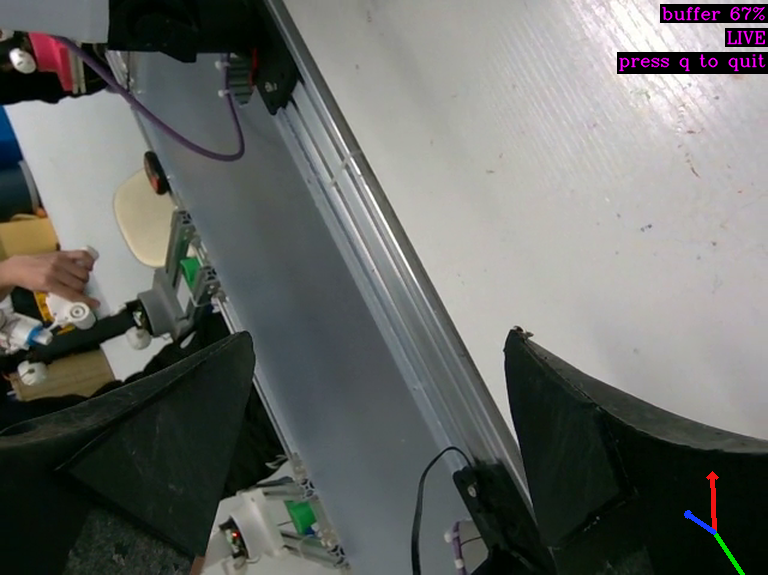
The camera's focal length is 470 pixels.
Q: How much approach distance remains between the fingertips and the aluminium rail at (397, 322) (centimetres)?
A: ~18.4 centimeters
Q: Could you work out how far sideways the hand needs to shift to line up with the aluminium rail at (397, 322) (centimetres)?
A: right 0.8 centimeters
